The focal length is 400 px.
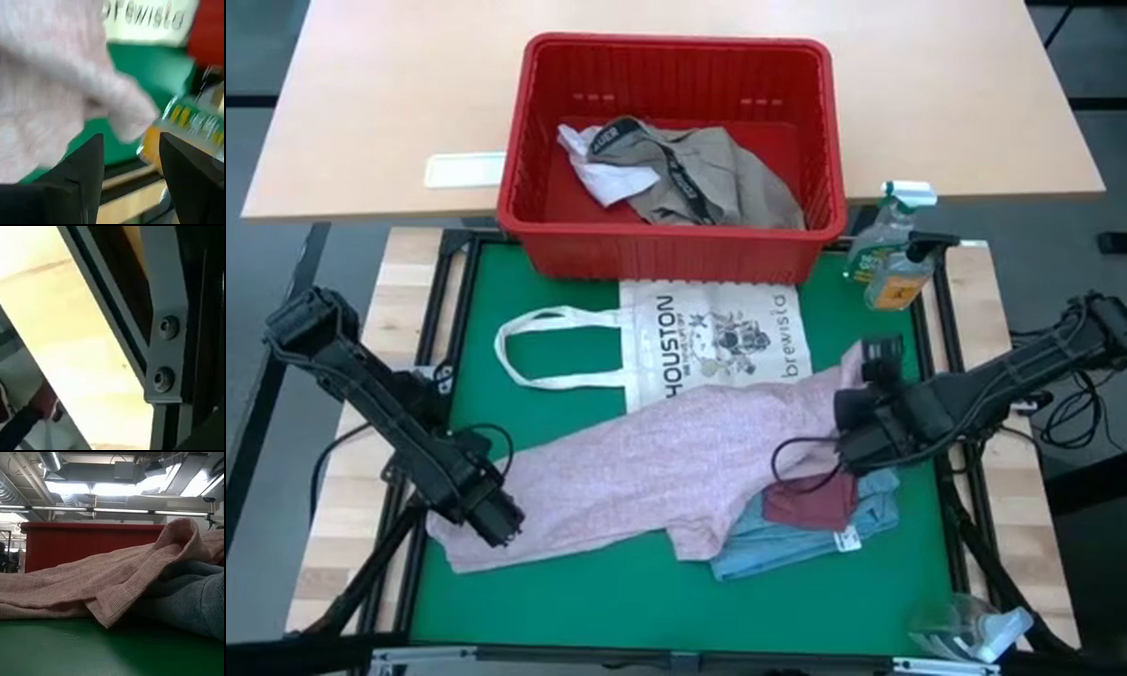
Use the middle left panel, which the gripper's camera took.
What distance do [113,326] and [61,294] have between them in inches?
2.28

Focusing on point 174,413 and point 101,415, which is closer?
point 174,413

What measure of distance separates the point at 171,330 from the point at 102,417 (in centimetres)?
17.3

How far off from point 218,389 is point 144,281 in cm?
7.7

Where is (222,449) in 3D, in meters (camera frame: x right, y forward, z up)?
(0.016, 0.058, -0.017)

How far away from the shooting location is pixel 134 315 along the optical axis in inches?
7.90

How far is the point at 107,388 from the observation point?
0.923ft

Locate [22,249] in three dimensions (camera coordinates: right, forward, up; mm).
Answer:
(-51, 257, 53)

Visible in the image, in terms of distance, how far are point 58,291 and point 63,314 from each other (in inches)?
0.66

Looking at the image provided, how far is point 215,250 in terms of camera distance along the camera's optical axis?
155 mm

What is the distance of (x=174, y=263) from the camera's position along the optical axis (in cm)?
14.6

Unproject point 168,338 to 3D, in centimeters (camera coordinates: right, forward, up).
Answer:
(2.1, 14.6, 0.0)

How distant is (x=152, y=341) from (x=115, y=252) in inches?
2.45

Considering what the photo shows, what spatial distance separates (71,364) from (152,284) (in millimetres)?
149

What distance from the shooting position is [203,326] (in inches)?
5.79

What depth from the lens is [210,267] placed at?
153 mm

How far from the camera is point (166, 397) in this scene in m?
0.142

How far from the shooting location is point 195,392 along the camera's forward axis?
0.140 m

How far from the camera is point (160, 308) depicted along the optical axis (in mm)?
152

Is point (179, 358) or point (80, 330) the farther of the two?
point (80, 330)
